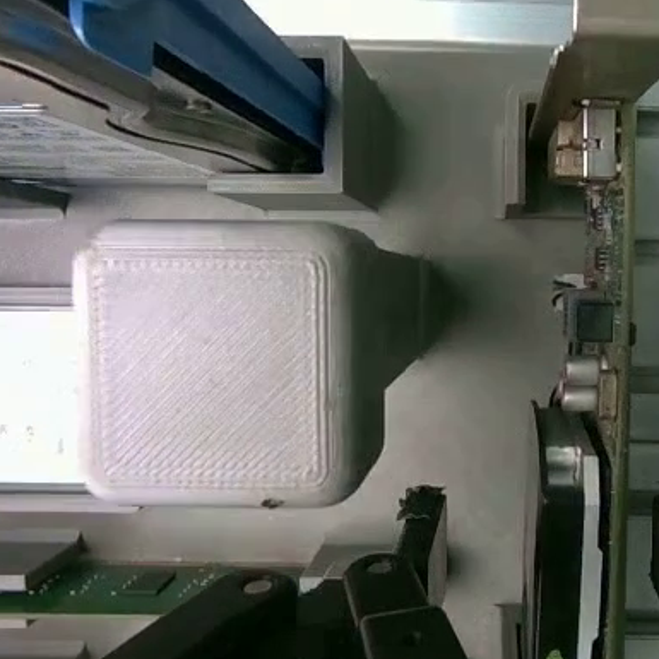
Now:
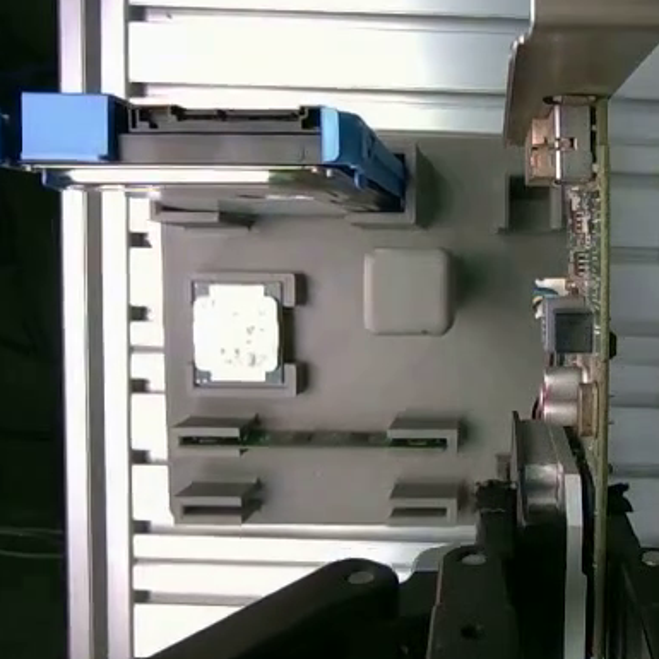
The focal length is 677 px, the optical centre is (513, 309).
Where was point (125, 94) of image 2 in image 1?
out of view
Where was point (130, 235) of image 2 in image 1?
out of view
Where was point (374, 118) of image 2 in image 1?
[285, 18]
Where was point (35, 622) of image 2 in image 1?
out of view
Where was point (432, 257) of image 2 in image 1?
[293, 253]
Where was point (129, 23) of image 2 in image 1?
out of view
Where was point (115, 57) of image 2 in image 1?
out of view
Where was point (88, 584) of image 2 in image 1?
out of view
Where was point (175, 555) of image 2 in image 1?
out of view
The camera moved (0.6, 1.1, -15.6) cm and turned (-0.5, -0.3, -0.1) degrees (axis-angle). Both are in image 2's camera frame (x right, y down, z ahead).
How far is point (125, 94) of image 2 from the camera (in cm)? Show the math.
Same point in image 1: out of view, so can't triangulate
Depth by eye ≈ 35.8 cm
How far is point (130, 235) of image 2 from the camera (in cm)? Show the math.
Same point in image 1: out of view, so can't triangulate
Depth by eye ≈ 36.3 cm
